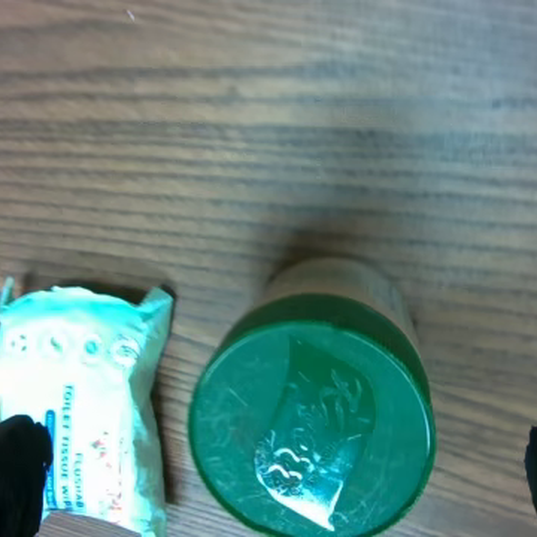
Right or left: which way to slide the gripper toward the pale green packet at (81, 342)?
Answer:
left
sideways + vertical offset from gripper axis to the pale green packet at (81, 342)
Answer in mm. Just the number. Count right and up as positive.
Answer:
(-90, -40)
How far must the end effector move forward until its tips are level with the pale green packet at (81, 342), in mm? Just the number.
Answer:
96
